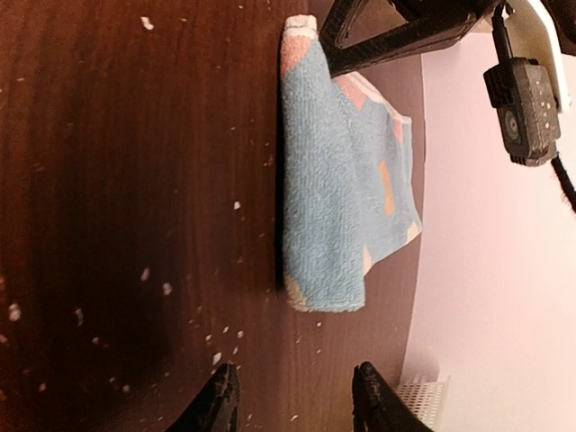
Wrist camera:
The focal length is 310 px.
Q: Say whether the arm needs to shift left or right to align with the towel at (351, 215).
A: right
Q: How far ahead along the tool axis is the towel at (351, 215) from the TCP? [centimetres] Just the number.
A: 5.1
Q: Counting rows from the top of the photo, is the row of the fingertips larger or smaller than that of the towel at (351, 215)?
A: larger
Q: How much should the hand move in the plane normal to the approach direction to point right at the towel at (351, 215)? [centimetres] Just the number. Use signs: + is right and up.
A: 2.2, 3.7
